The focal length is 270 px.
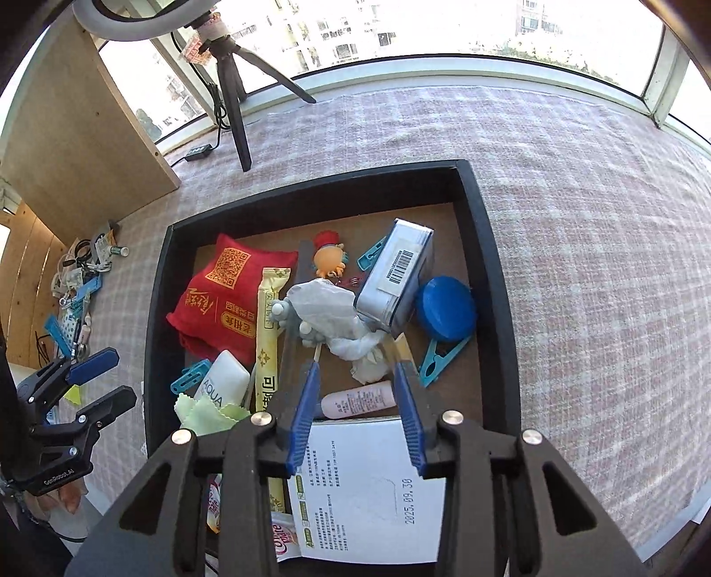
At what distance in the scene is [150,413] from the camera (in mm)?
191

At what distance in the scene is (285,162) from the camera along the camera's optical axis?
30.3cm

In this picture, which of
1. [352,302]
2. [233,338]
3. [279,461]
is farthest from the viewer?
[233,338]

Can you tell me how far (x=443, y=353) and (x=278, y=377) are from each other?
125 millimetres

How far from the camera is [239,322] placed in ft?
0.686

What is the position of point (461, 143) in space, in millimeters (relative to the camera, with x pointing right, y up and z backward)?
(118, 171, -257)

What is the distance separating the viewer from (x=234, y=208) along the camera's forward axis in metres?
0.236

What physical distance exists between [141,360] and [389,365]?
0.319m

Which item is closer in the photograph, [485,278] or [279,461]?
[279,461]

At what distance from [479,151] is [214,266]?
0.296 metres

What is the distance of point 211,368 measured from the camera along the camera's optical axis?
0.196m

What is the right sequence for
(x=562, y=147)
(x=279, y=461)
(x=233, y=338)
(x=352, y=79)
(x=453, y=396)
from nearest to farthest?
1. (x=279, y=461)
2. (x=453, y=396)
3. (x=233, y=338)
4. (x=562, y=147)
5. (x=352, y=79)

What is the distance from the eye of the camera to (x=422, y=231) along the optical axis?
0.520 feet

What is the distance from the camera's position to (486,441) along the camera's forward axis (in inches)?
2.70

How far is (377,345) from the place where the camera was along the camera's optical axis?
17.4 cm

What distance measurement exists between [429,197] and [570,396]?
216mm

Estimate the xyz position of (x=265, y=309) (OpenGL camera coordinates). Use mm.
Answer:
(-70, -10, -202)

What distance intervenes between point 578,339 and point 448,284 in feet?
0.435

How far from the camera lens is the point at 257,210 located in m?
0.241

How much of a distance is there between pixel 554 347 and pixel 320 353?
195 mm

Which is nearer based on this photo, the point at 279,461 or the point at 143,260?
the point at 279,461

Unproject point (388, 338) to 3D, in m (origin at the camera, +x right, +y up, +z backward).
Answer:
(0.021, -0.028, -0.176)

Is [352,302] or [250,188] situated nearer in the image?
[352,302]
